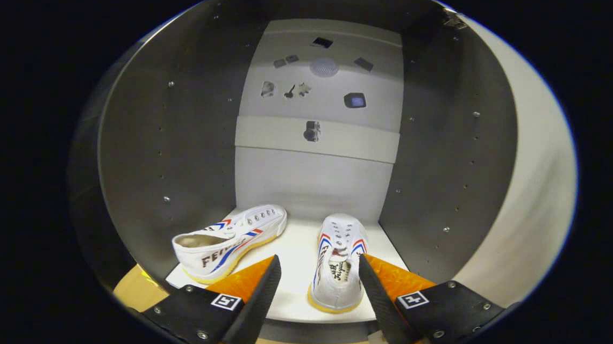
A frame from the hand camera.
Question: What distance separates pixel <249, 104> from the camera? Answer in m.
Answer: The camera is 0.328 metres from pixel <249, 104>.

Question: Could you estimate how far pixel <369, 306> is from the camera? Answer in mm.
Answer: 133 millimetres.

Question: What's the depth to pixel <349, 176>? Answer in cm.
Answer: That's 34.1 centimetres.

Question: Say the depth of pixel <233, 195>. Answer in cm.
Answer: Its depth is about 35.4 centimetres.

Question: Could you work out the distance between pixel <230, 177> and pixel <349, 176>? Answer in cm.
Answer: Roughly 24.0 centimetres.

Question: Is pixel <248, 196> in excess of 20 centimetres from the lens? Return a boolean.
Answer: true

